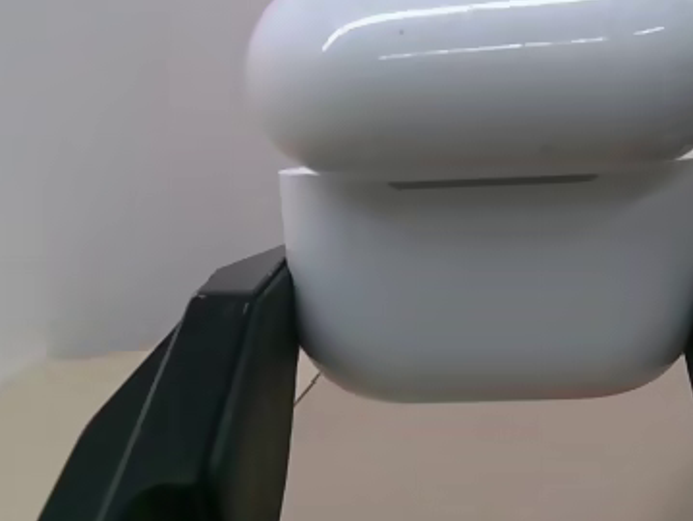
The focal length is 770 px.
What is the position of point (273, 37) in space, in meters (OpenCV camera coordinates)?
(-0.007, -0.022, 0.075)

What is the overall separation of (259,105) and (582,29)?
0.032 meters

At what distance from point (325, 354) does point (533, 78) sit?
0.041 m

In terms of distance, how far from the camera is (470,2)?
0.070m

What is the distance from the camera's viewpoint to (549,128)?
71mm

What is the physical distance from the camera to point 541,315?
0.278 feet

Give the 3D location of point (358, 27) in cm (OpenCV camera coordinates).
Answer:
(0.1, -2.2, 7.2)

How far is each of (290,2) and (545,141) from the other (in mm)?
29

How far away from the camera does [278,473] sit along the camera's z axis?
0.086 m

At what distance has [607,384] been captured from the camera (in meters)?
0.086

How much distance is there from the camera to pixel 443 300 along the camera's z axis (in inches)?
3.39

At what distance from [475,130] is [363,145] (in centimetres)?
1.1

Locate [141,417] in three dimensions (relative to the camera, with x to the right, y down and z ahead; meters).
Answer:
(-0.017, 0.013, 0.067)

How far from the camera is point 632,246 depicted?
0.081 meters

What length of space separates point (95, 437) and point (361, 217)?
3.5cm

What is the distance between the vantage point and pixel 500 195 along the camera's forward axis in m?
0.081

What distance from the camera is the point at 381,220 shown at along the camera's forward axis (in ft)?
0.276

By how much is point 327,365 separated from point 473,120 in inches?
1.43
